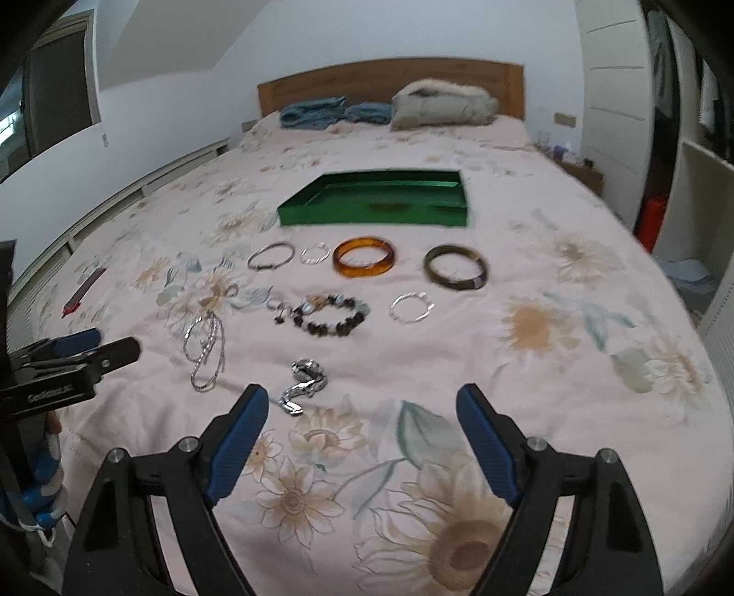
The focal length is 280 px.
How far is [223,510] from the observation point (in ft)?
0.458

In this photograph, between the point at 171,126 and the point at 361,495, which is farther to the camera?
the point at 171,126

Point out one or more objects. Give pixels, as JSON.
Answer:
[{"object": "amber bangle", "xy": [364, 262]}, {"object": "silver chain necklace", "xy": [206, 345]}, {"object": "beaded bracelet", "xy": [331, 314]}, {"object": "empty green tray", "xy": [373, 202]}, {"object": "dark bangle", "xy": [455, 274]}]

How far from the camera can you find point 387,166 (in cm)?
67.6

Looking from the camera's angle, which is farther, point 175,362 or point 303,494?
point 175,362

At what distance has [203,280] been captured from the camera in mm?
347

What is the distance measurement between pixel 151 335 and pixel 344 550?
31.6 centimetres

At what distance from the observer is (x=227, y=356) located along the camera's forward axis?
245mm

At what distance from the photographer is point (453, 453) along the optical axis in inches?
6.33

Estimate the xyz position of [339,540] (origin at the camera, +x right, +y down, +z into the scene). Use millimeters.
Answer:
(-15, 139, 126)

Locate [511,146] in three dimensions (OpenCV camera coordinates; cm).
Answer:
(61.5, -67.5, 91.8)

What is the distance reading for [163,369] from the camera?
240mm

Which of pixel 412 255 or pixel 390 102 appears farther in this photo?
pixel 390 102

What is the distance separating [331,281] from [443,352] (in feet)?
0.498

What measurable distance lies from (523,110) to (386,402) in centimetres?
193.2

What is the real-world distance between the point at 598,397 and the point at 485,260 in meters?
0.203

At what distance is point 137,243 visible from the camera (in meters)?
0.542

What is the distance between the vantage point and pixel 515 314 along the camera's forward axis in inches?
9.41
